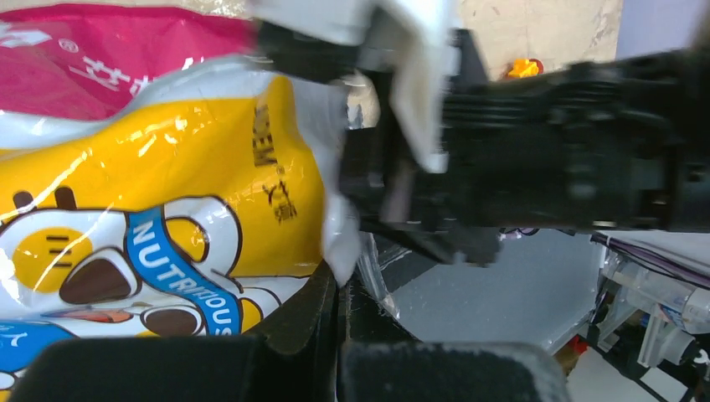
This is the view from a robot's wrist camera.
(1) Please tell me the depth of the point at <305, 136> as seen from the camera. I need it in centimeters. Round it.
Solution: Close to 15 cm.
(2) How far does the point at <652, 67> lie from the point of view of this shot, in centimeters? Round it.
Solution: Its depth is about 10 cm.
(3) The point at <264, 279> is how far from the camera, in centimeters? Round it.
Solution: The point at <264, 279> sits about 16 cm away.
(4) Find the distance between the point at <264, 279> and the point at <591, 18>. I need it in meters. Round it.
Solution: About 0.62 m.
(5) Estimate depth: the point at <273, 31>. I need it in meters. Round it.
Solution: Estimated at 0.08 m.
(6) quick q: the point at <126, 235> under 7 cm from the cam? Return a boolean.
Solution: false
